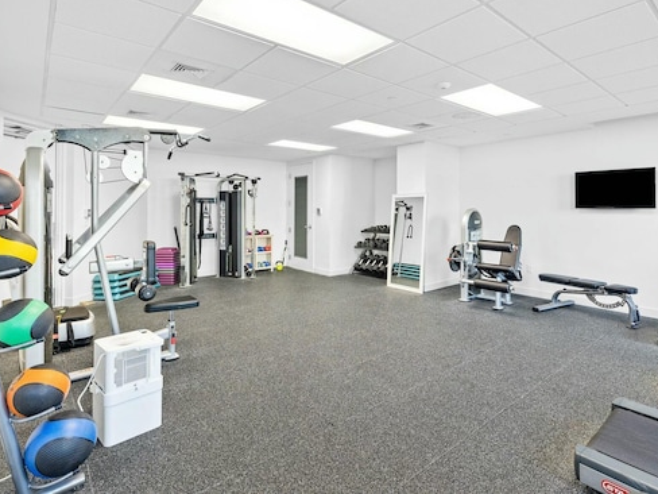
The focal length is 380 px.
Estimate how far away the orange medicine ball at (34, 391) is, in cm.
161.7
